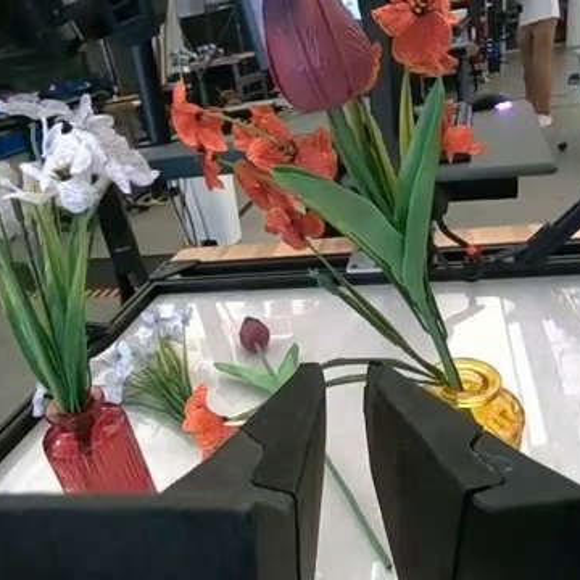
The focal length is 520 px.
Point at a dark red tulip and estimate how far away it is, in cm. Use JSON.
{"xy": [323, 58], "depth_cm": 17.0}
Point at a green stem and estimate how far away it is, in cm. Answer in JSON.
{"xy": [369, 537], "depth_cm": 34.4}
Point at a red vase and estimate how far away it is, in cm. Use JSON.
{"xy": [91, 445], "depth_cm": 30.2}
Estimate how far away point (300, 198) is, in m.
0.212
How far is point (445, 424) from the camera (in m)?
0.076
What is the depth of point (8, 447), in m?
0.486
